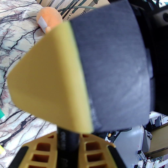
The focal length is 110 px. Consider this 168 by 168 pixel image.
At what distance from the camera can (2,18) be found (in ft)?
0.842

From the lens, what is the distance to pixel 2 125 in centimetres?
16.7

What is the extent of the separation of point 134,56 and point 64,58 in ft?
0.076

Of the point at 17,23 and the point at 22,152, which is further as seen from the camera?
the point at 17,23

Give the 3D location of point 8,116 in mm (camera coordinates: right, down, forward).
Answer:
(-161, 73, 187)

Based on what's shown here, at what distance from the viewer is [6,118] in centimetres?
18.1

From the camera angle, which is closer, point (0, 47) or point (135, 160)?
point (0, 47)

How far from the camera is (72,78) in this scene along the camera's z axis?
29 millimetres

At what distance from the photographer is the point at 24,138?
0.193m

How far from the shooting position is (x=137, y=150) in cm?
54.4

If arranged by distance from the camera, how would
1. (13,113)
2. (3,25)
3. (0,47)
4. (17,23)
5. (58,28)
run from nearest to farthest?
(58,28) → (13,113) → (0,47) → (3,25) → (17,23)

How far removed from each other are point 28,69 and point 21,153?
0.053 metres

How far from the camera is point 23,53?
0.917 feet

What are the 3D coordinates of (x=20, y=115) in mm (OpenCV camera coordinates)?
(-141, 74, 209)

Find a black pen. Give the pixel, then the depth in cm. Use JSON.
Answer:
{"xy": [67, 149], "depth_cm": 5.6}

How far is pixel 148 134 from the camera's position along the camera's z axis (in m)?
2.141

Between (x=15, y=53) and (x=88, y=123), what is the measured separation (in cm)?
31.6

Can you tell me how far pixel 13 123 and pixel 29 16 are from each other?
0.430 meters
